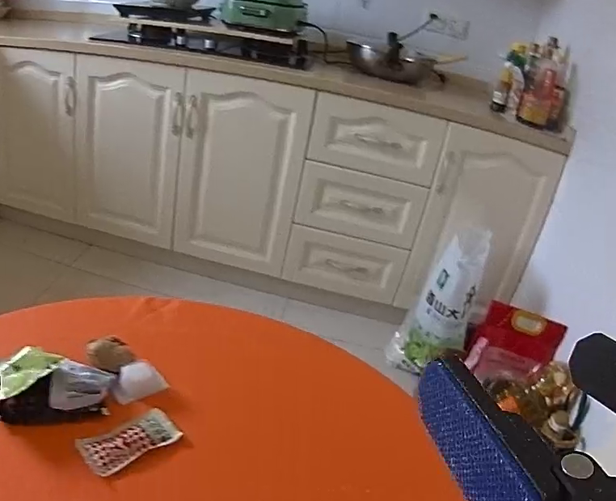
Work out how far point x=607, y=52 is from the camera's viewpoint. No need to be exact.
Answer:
about 131 centimetres
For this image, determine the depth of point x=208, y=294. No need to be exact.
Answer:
about 183 centimetres
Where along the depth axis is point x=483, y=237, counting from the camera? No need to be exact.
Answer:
about 158 centimetres
